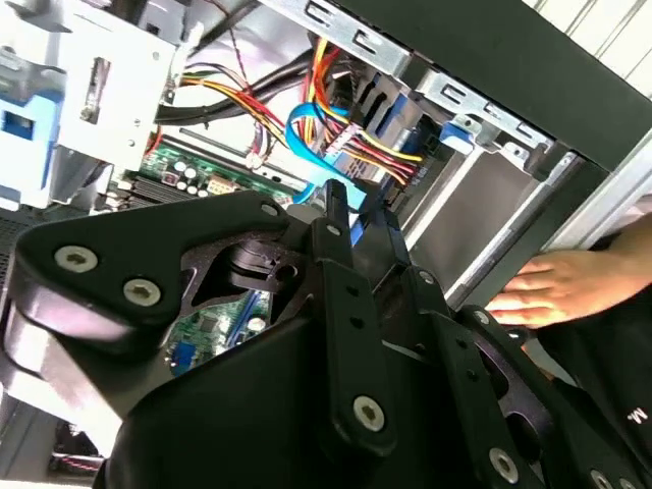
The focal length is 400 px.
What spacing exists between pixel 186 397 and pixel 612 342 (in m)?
0.779

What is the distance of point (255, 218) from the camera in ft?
0.343

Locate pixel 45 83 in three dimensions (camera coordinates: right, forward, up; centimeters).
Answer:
(-11.2, 15.9, 6.4)

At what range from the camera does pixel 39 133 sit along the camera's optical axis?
16.2 cm

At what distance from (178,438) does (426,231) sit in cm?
30.5

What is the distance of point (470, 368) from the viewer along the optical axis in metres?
0.087

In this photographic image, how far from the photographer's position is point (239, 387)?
67 millimetres

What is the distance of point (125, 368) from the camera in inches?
2.68

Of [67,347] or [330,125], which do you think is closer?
[67,347]

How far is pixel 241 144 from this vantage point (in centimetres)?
34.5

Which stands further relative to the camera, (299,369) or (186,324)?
(186,324)

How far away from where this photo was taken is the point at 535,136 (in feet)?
0.653

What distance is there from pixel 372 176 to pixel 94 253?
6.87 inches

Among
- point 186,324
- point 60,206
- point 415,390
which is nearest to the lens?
point 415,390

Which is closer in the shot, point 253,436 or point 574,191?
point 253,436

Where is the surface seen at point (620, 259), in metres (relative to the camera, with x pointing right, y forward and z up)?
(0.346, 0.465, -0.019)

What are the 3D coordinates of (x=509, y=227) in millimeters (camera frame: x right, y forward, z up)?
(107, 232, 9)

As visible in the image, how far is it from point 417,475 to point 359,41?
0.154 meters

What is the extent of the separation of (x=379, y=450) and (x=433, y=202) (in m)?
0.188

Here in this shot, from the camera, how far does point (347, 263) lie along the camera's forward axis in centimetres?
10.8

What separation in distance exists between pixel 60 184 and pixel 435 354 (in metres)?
0.200

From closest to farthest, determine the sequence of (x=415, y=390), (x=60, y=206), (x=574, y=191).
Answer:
(x=415, y=390)
(x=574, y=191)
(x=60, y=206)

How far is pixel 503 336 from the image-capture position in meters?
0.115
